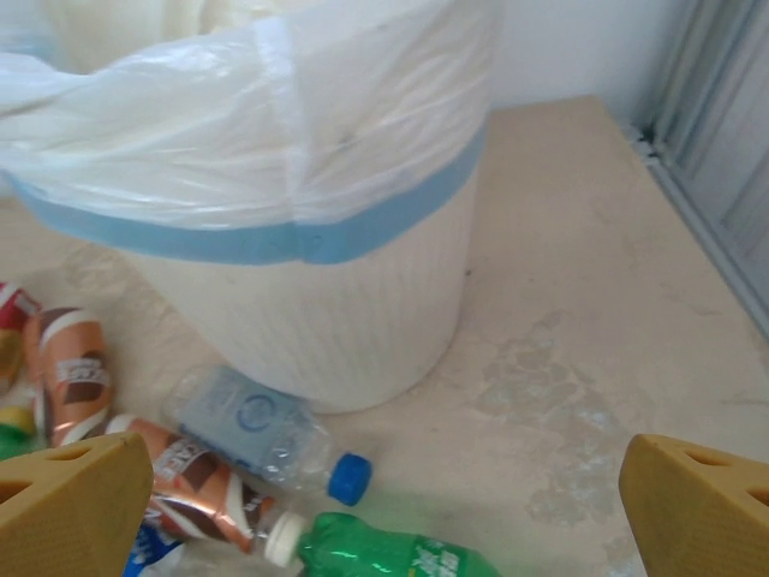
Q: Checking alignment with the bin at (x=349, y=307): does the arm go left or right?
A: left
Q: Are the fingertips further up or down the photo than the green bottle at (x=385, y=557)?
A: up
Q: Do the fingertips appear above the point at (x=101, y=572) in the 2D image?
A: yes
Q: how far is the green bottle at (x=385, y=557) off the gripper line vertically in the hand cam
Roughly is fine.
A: 190 millimetres down
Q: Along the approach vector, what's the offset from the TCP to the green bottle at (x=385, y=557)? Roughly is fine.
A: around 103 millimetres
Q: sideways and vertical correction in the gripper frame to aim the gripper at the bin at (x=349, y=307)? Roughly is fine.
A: 20 millimetres left, 52 millimetres down
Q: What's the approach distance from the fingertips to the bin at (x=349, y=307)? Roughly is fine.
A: around 153 millimetres
